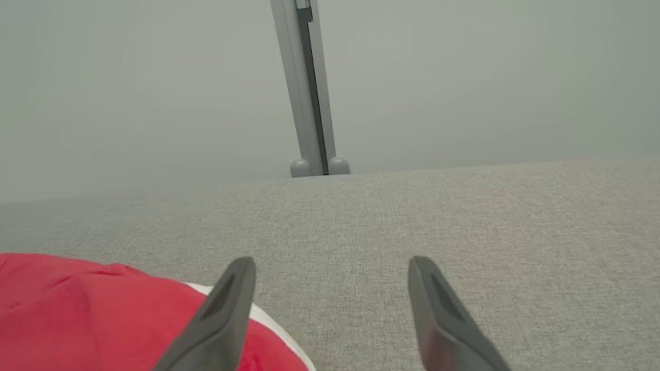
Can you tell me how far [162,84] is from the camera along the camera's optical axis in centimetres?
69.6

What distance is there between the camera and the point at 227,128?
731mm

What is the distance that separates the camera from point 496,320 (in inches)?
8.00

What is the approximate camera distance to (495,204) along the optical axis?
0.313m

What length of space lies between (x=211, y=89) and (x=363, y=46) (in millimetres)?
274

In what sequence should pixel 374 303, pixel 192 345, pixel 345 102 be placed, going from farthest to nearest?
pixel 345 102 > pixel 374 303 > pixel 192 345

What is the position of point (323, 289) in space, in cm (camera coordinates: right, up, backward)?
(-0.4, -6.7, -23.8)

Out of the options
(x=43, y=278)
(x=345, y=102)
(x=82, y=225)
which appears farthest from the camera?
(x=345, y=102)

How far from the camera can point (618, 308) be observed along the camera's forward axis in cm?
20.3

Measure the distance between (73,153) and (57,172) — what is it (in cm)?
7.6

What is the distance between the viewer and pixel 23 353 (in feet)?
0.601

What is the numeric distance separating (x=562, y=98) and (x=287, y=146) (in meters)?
0.475

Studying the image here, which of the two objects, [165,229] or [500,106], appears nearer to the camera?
[165,229]

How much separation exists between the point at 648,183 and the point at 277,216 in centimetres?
31.7

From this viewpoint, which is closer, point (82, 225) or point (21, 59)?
point (82, 225)

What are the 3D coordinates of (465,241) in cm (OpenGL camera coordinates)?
(9.6, -4.0, -26.9)

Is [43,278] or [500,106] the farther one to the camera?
[500,106]

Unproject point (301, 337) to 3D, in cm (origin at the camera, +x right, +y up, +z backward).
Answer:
(-1.6, -8.6, -20.6)

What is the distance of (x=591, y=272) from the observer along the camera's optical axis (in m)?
0.230

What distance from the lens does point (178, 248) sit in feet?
0.992

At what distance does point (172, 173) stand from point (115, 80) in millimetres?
196

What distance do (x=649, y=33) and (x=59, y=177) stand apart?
1107 mm

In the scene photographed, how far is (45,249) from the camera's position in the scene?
0.331 m
